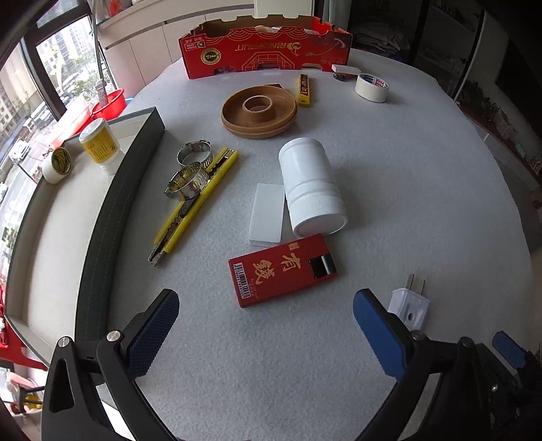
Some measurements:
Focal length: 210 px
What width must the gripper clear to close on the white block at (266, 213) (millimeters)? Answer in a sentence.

To grasp the white block at (266, 213), the gripper must open about 24 mm.

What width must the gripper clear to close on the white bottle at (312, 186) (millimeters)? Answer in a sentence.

To grasp the white bottle at (312, 186), the gripper must open about 36 mm.

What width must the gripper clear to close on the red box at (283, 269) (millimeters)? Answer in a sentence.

To grasp the red box at (283, 269), the gripper must open about 33 mm.

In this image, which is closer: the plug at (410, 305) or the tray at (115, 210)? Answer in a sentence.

In the comparison between the plug at (410, 305) and the tray at (115, 210), the closer to the camera is the plug.

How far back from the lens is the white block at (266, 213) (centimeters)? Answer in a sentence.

The z-distance from the camera to the white block at (266, 213) is 15.2 cm.

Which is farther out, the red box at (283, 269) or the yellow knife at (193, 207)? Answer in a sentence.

Comparing how far the red box at (283, 269) and the yellow knife at (193, 207) are from the camera, the farther is the yellow knife.

